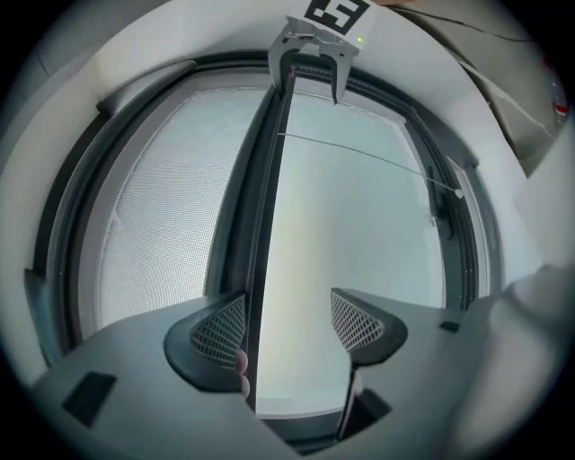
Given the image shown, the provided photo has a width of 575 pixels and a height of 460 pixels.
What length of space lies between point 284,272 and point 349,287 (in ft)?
0.305

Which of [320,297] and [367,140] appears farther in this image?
[367,140]

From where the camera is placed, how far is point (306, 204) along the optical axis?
0.655 feet

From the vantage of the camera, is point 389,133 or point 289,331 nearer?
point 289,331

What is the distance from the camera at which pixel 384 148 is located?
0.267 meters

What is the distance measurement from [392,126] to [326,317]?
56.9 centimetres

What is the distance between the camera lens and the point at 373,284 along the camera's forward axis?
0.175 metres

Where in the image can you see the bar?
(266, 216)

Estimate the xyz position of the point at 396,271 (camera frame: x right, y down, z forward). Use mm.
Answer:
(178, 72, 183)

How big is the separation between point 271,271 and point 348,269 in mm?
106

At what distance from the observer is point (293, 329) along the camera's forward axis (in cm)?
15.0

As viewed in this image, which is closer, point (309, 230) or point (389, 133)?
point (309, 230)

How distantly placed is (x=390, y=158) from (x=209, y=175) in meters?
0.386

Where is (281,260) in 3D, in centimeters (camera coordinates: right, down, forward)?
(-0.9, 4.3, 17.3)

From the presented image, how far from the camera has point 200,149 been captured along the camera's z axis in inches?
8.51

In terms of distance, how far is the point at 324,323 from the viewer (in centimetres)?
15.5

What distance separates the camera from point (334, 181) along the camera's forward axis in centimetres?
21.7

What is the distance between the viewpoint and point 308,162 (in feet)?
0.735
